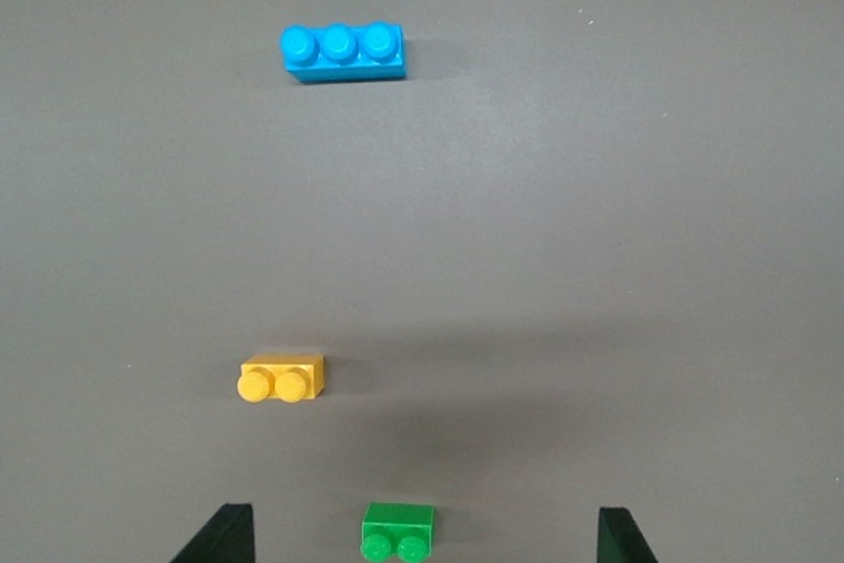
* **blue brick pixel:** column 346, row 50
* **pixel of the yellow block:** column 284, row 377
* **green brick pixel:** column 397, row 530
